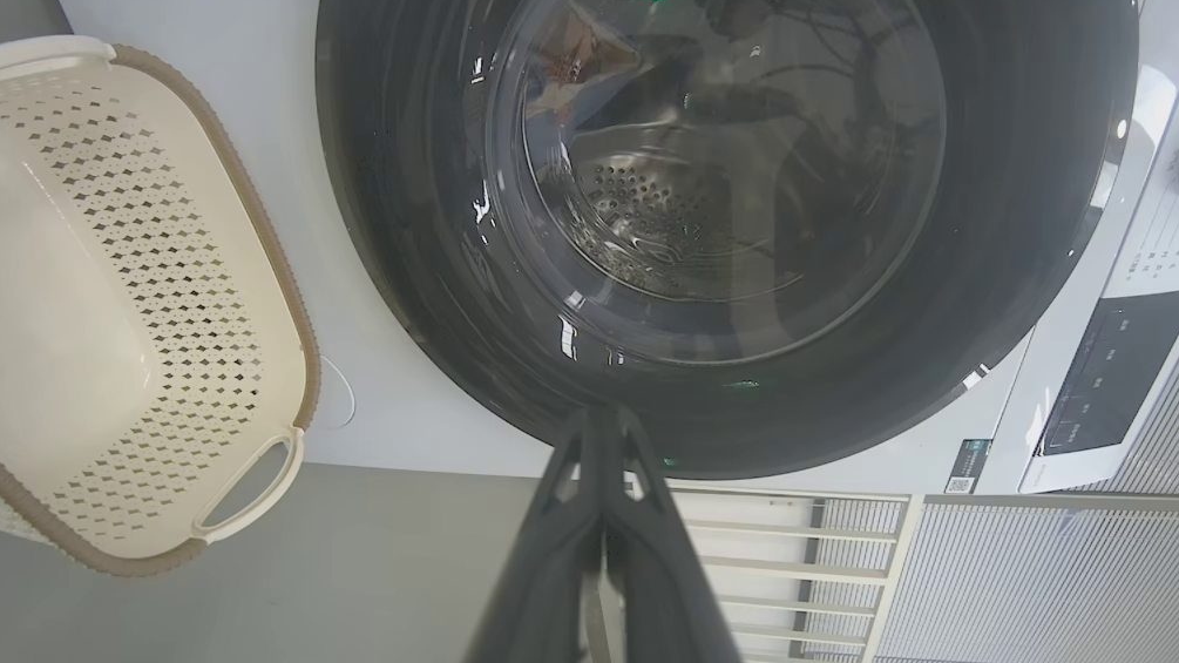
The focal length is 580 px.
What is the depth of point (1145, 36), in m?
0.280
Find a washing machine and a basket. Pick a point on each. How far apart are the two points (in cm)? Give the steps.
Washing machine: at (719, 168), depth ≈ 37.3 cm
Basket: at (94, 347), depth ≈ 39.7 cm
Gap in the image plane ≈ 45.2 cm
Depth gap = 39.7 - 37.3 = 2.4 cm
Straight-line distance = sqrt(gap in the image plane^2 + depth gap^2) = sqrt(45.2^2 + 2.4^2) = 45.3 cm
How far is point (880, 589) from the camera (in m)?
0.607
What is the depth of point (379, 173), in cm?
33.5
